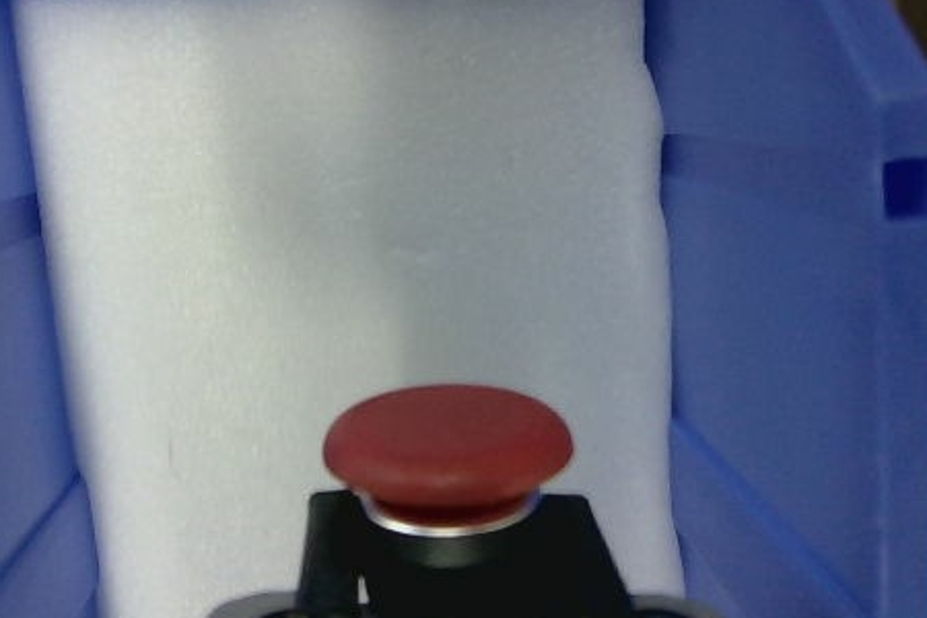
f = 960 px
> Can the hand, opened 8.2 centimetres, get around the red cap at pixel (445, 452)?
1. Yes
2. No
1. Yes
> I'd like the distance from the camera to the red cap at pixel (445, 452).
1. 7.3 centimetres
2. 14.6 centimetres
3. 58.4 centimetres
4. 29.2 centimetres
2. 14.6 centimetres
